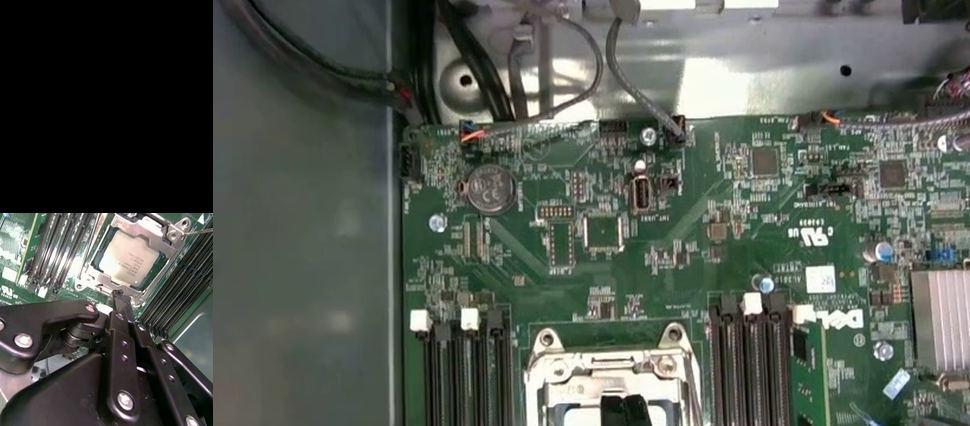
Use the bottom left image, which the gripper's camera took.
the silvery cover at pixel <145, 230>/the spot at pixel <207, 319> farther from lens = spot at pixel <207, 319>
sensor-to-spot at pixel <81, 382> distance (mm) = 72
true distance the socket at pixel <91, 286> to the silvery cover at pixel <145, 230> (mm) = 69
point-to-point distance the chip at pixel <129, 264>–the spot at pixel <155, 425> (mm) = 137
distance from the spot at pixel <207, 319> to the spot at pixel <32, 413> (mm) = 183
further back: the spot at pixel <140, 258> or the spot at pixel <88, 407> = spot at pixel <140, 258>
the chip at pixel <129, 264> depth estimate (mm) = 177
